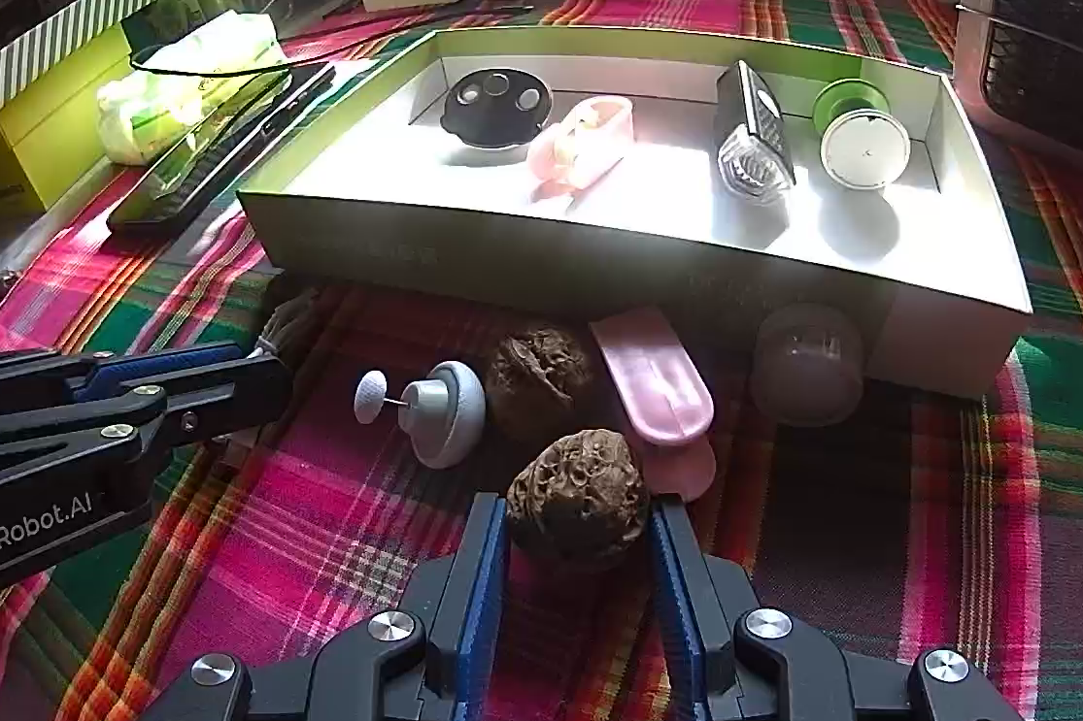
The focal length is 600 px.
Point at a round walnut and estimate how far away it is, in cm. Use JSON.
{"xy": [577, 506], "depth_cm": 10.8}
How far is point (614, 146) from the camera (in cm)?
21.5
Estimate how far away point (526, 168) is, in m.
0.226
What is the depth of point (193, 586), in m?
0.128
